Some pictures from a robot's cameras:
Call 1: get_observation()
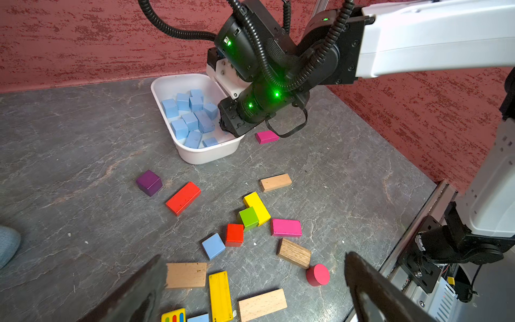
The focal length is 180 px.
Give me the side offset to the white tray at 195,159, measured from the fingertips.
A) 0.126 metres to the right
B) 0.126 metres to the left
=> B
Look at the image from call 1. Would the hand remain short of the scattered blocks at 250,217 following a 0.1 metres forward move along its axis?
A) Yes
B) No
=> A
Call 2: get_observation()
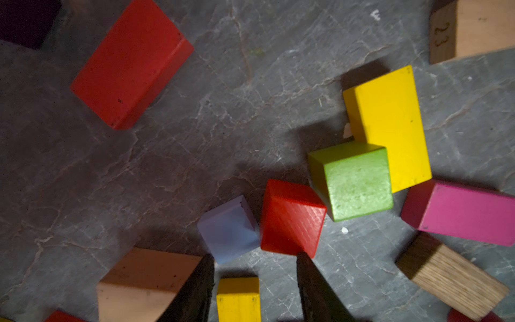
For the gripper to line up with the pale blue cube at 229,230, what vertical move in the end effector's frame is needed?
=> 0.004 metres up
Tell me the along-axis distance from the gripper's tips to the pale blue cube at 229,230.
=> 0.016 metres
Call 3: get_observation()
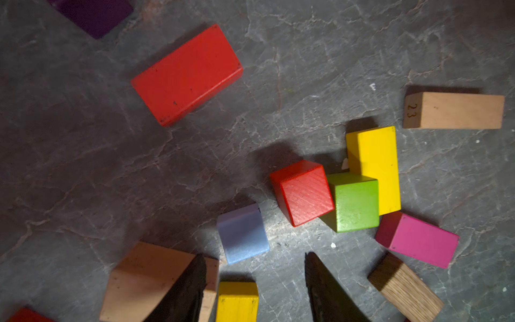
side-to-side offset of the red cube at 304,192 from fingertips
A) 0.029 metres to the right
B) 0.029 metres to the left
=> A
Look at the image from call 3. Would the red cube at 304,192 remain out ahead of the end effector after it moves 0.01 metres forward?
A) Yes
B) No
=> A
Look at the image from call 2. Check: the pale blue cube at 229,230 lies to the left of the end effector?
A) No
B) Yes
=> B
